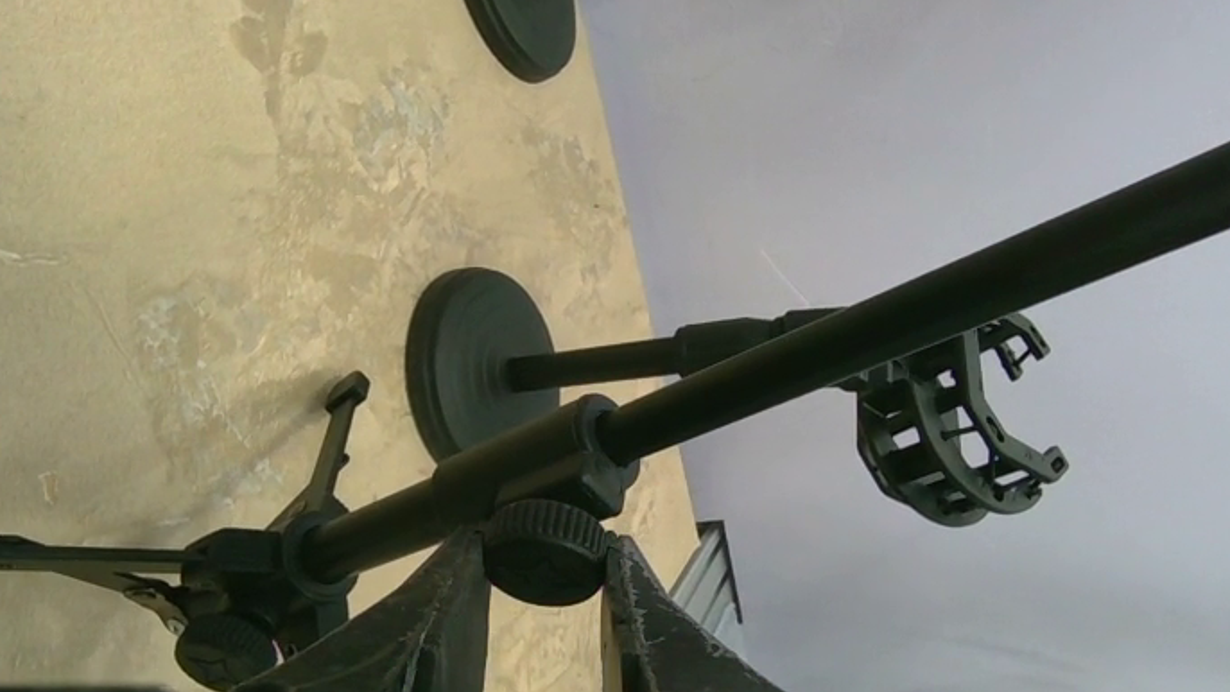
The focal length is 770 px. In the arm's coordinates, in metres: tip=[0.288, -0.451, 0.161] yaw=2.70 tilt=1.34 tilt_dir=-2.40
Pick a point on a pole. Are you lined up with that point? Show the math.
Pole: pixel (892, 307)
Going straight down, the gripper lands at: (365, 559)
Gap right in the picture ≈ -0.014 m (measured parallel to the ground, though from here the point appears right of the landing spot)
Gap up in the picture ≈ 0.029 m
Picture right, in the arm's axes = (cos(yaw), sin(yaw)) = (cos(2.70), sin(2.70)) = (-0.904, 0.427)
Picture up, in the arm's axes = (-sin(yaw), cos(yaw)) = (-0.427, -0.904)
Move = gap right × picture right + gap up × picture up = -0.014 × (-0.904, 0.427) + 0.029 × (-0.427, -0.904) = (0.000, -0.032) m
Goal = tip + move = (0.288, -0.451) + (0.000, -0.032) = (0.288, -0.483) m
Length of the move = √(0.000² + (-0.032)²) = 0.032 m
Lined up (within 0.02 m)? 0.032 ≥ 0.02, so no
